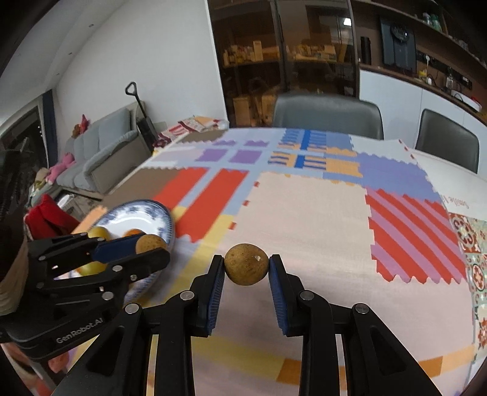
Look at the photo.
### Width of the yellow fruit @ [246, 261] please. Use mm.
The estimated width of the yellow fruit @ [246, 261] is 26 mm.

### Work out how far the yellow fruit @ [246, 261] is from the camera's viewpoint. Use mm.
Along the camera's viewing axis, the yellow fruit @ [246, 261] is 104 mm out.

### Tell me the distance from the camera to the blue-and-white plate @ [149, 216]. Use mm.
The distance from the camera to the blue-and-white plate @ [149, 216] is 280 mm.

